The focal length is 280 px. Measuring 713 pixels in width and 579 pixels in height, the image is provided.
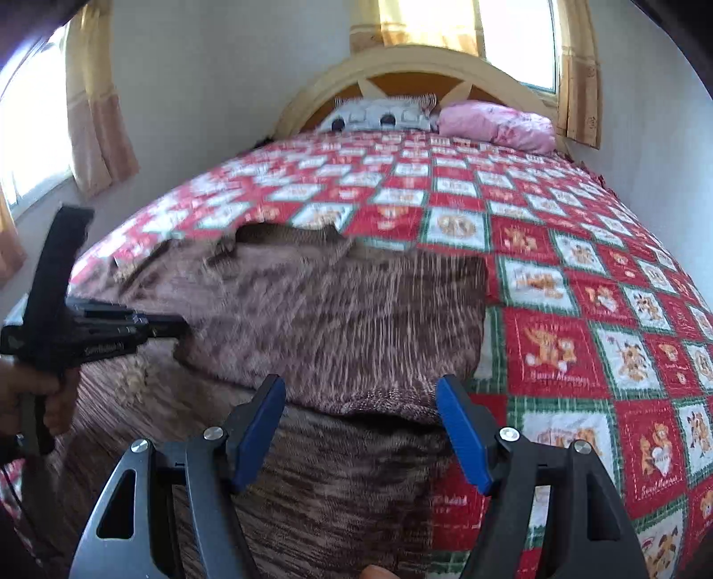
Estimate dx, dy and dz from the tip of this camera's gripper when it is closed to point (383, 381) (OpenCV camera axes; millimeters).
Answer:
(13, 8, 27)

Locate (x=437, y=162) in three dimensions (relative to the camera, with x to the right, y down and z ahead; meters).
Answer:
(0.193, -0.358, 0.595)

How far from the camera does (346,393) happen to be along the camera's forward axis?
156 mm

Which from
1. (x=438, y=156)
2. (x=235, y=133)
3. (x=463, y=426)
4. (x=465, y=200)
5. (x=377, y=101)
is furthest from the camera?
(x=235, y=133)

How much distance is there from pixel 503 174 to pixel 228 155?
2018 mm

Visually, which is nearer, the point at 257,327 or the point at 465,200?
the point at 257,327

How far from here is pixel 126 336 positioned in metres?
0.133

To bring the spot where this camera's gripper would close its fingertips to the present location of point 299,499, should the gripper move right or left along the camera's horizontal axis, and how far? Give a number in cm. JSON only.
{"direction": "left", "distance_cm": 3.1}

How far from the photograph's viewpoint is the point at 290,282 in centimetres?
25.3

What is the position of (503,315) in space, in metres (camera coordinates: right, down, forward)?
(0.121, 0.008, 0.208)

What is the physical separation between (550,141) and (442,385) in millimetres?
1279

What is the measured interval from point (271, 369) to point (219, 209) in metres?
0.407

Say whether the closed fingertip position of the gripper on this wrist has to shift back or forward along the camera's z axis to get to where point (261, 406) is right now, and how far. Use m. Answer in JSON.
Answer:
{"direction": "back", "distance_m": 0.042}

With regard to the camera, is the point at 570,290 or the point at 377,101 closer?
the point at 570,290

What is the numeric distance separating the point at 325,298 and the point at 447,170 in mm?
494

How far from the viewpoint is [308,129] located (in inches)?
59.17

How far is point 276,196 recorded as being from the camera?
1.469 ft

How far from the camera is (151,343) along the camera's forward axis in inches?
8.12

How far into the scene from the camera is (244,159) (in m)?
0.904

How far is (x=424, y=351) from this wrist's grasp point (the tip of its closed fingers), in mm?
56

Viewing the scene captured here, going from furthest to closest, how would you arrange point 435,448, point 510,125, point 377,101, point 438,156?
point 377,101
point 510,125
point 438,156
point 435,448

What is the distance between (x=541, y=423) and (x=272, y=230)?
13.66 inches

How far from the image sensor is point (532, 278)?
0.248 meters

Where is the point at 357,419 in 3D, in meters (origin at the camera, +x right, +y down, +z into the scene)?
(-0.001, 0.062, 0.141)

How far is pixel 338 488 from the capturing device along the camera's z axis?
0.109 m

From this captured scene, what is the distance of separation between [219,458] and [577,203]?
0.707 metres

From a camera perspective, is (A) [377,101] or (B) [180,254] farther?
(A) [377,101]
